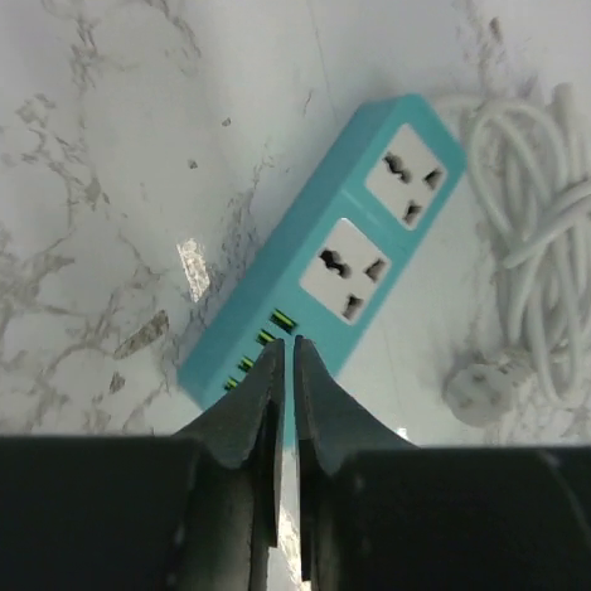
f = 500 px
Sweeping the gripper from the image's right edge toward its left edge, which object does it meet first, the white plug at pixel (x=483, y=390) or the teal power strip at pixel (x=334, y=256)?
The white plug.

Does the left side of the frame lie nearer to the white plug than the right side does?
No.

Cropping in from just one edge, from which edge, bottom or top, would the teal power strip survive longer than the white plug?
Bottom.

